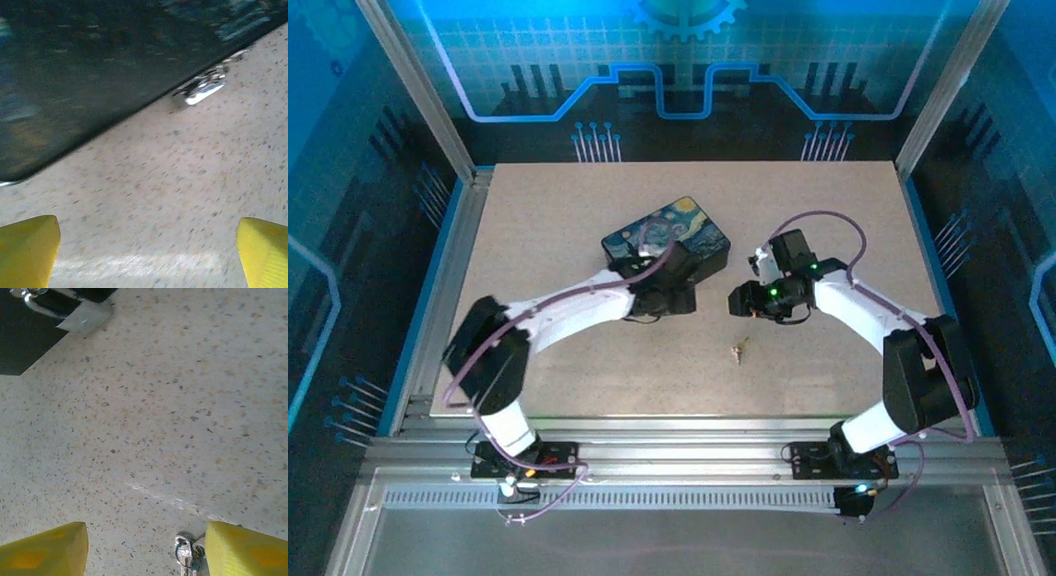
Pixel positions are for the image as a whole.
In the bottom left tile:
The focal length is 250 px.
- gripper tip distance to the key at pixel 187,559: 98 millimeters
